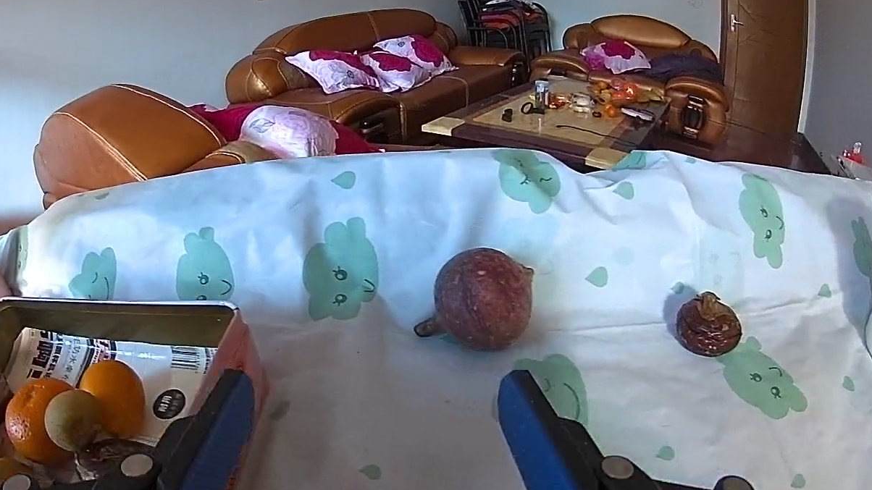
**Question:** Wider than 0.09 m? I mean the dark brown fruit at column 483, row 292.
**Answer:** No.

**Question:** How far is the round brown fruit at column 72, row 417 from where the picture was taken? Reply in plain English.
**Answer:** In camera coordinates, the round brown fruit at column 72, row 417 has a depth of 0.147 m.

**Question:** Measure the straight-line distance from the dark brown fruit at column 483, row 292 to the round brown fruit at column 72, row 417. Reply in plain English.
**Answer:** The direct distance between the dark brown fruit at column 483, row 292 and the round brown fruit at column 72, row 417 works out to 0.189 m.

